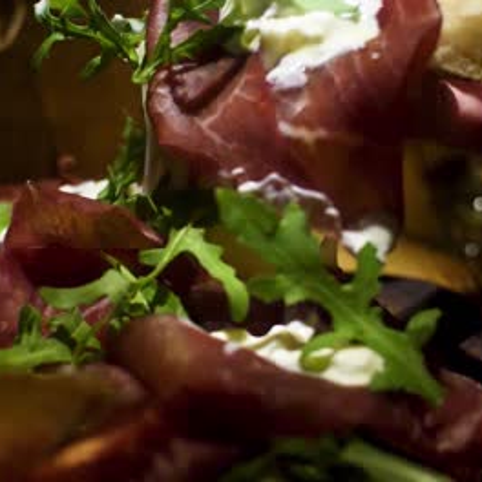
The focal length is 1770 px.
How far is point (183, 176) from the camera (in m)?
0.547
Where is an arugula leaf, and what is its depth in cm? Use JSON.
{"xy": [325, 289], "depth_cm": 47.3}
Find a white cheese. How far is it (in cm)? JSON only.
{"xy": [291, 353], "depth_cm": 48.3}
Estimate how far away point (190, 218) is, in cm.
53.9
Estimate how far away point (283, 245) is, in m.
0.475
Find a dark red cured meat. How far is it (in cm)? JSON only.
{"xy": [309, 400], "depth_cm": 45.8}
